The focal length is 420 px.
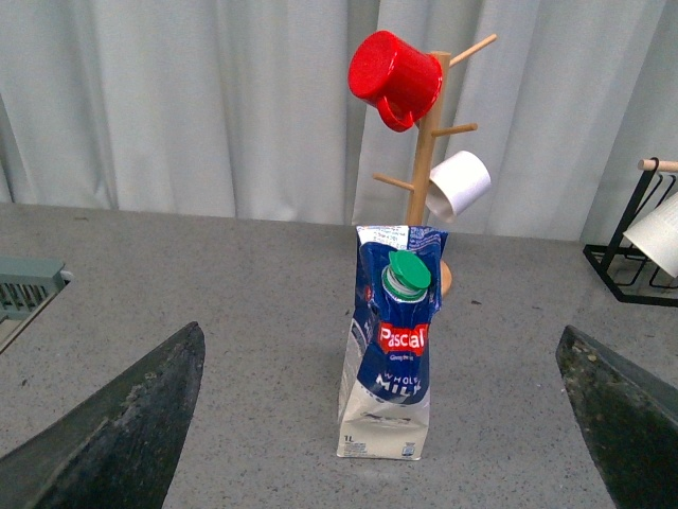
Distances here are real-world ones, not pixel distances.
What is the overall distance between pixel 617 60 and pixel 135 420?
2.306 feet

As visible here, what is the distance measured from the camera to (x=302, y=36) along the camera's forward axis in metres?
0.562

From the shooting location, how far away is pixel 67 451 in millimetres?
61

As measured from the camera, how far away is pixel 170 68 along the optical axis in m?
0.593

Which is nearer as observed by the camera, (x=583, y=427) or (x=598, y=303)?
(x=583, y=427)

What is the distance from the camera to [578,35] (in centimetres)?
55.1

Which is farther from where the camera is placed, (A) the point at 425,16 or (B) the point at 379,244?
(A) the point at 425,16

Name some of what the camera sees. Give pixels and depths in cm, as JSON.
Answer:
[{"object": "milk", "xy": [389, 349], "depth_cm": 27.2}]

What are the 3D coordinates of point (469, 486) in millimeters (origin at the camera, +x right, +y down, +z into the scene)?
(111, 190, 354)

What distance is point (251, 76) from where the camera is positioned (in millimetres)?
604

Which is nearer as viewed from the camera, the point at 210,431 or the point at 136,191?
the point at 210,431

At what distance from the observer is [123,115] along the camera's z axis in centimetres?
63.7

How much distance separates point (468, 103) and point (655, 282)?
38.0 cm

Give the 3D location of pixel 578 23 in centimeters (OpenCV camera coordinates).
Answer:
(31.2, -30.8, 54.4)

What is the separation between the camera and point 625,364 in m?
0.084

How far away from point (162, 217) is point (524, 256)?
0.593 meters

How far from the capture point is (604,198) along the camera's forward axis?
2.279ft

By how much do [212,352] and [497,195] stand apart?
1.643 feet
